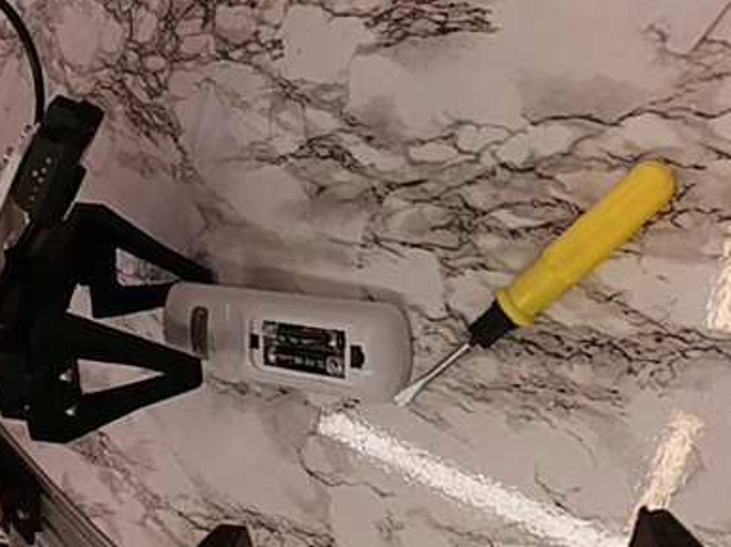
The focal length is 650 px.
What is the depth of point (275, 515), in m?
0.32
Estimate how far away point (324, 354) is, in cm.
28.7
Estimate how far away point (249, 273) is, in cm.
34.0
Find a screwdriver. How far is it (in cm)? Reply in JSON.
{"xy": [642, 192], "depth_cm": 22.8}
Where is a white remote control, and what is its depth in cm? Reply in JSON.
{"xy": [343, 347], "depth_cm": 28.2}
